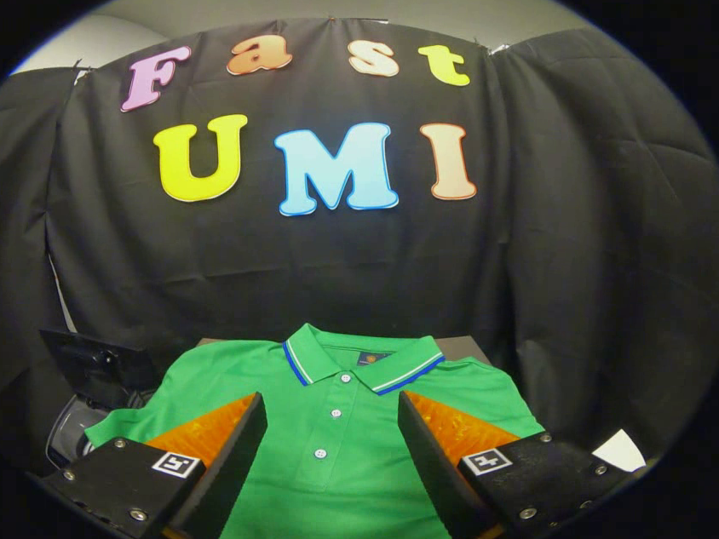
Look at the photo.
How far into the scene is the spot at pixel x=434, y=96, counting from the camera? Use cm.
71.3 cm
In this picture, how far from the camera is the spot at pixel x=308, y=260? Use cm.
82.4 cm
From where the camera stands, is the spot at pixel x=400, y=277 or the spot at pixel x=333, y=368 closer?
the spot at pixel x=333, y=368
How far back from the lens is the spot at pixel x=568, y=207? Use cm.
60.7 cm
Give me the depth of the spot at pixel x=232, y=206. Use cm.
76.6 cm
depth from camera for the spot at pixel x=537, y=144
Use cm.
65.3 cm
